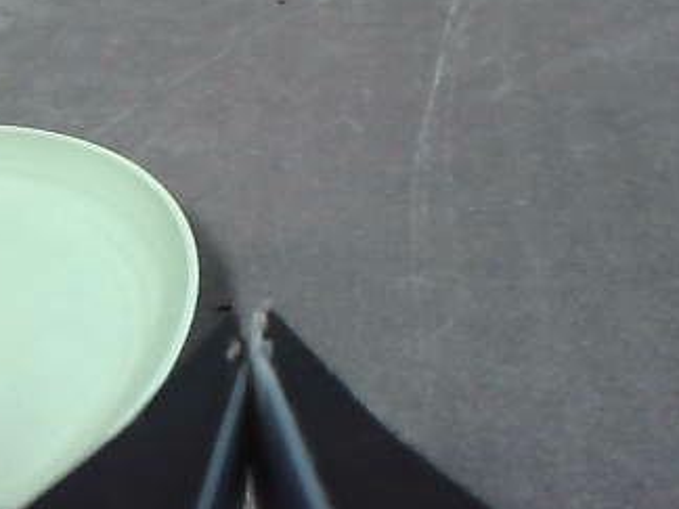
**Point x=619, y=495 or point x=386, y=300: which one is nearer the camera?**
point x=619, y=495

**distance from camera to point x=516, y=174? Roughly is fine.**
379mm

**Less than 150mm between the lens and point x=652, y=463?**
no

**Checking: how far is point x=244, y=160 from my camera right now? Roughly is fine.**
387mm

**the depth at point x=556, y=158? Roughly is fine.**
389mm

